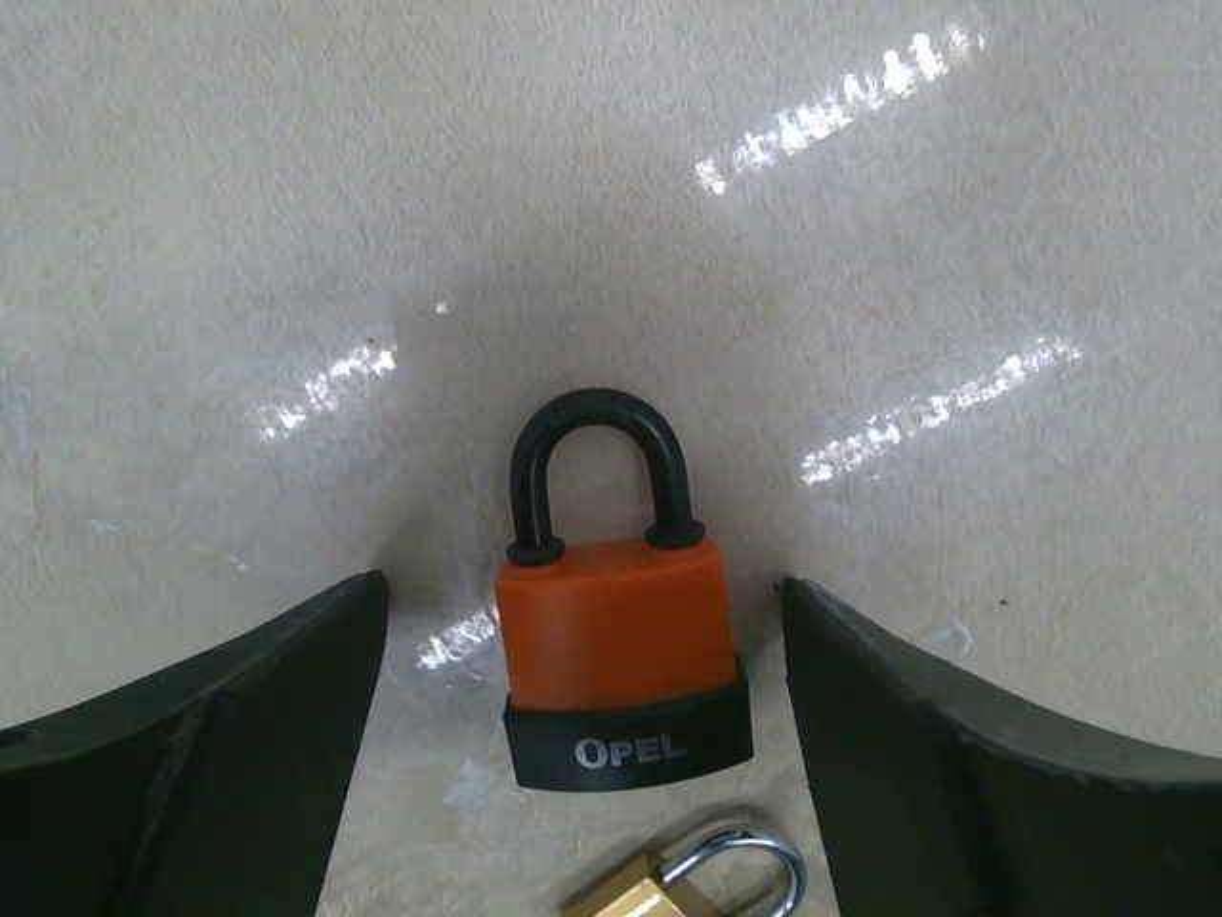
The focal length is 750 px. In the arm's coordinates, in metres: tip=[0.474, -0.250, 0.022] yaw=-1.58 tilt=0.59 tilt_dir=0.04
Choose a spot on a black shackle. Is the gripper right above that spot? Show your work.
Black shackle: pixel (579, 409)
Going straight down, the gripper lands at: (582, 587)
Offset right in the image: about 0.001 m
Offset up in the image: about 0.037 m
Image right, in the arm's axes = (cos(yaw), sin(yaw)) = (cos(-1.58), sin(-1.58)) = (-0.009, -1.000)
Image up, in the arm's axes = (-sin(yaw), cos(yaw)) = (1.000, -0.009)
Move = offset right * image right + offset up * image up = 0.001 * (-0.009, -1.000) + 0.037 * (1.000, -0.009) = (0.037, -0.001) m
Goal = tip + move = (0.474, -0.250) + (0.037, -0.001) = (0.511, -0.251) m
Distance to move = sqrt(0.037^2 + (-0.001)^2) = 0.037 m
Lined up (within 0.02 m)? 0.037 >= 0.02, so no
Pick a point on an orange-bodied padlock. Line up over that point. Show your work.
Orange-bodied padlock: pixel (631, 698)
Going straight down, the gripper lands at: (582, 587)
Offset right in the image: about 0.010 m
Offset up in the image: about -0.013 m
Image right, in the arm's axes = (cos(yaw), sin(yaw)) = (cos(-1.58), sin(-1.58)) = (-0.009, -1.000)
Image up, in the arm's axes = (-sin(yaw), cos(yaw)) = (1.000, -0.009)
Move = offset right * image right + offset up * image up = 0.010 * (-0.009, -1.000) + (-0.013) * (1.000, -0.009) = (-0.013, -0.010) m
Goal = tip + move = (0.474, -0.250) + (-0.013, -0.010) = (0.461, -0.260) m
Distance to move = sqrt((-0.013)^2 + (-0.010)^2) = 0.016 m
Lined up already (within 0.02 m)? 0.016 < 0.02, so yes
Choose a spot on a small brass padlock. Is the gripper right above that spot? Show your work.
Small brass padlock: pixel (652, 887)
Going straight down, the gripper lands at: (582, 587)
Offset right in the image: about 0.016 m
Offset up in the image: about -0.069 m
Image right, in the arm's axes = (cos(yaw), sin(yaw)) = (cos(-1.58), sin(-1.58)) = (-0.009, -1.000)
Image up, in the arm's axes = (-sin(yaw), cos(yaw)) = (1.000, -0.009)
Move = offset right * image right + offset up * image up = 0.016 * (-0.009, -1.000) + (-0.069) * (1.000, -0.009) = (-0.069, -0.015) m
Goal = tip + move = (0.474, -0.250) + (-0.069, -0.015) = (0.405, -0.265) m
Distance to move = sqrt((-0.069)^2 + (-0.015)^2) = 0.071 m
Lined up (within 0.02 m)? 0.071 >= 0.02, so no
